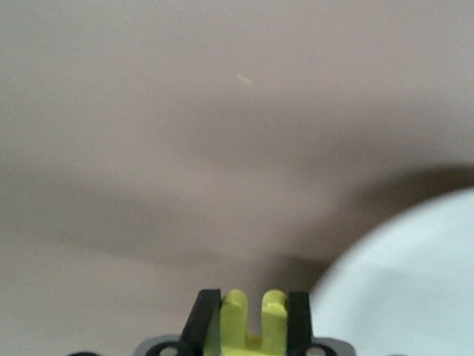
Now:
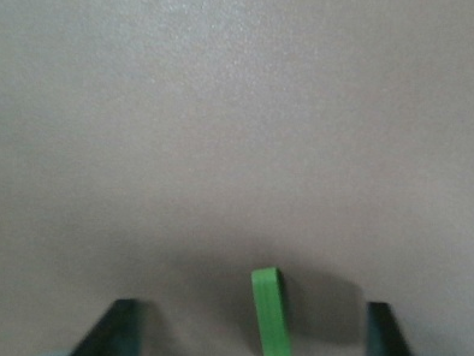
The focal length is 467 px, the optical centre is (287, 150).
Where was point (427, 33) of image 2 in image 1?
out of view
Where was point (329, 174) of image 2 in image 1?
out of view
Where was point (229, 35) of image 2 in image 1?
out of view
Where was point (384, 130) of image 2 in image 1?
out of view
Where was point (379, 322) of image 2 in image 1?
on the gripper
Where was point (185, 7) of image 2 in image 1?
out of view
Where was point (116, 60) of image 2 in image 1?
out of view
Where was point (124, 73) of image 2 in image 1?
out of view
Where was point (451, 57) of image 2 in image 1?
out of view
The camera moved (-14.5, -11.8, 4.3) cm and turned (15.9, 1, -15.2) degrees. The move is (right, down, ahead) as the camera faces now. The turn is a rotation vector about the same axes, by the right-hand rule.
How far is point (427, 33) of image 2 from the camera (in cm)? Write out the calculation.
Match in image 1: out of view, so can't triangulate
Depth ~ 16.0 cm
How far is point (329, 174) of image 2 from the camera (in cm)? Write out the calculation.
Match in image 1: out of view, so can't triangulate
Depth ~ 15.9 cm
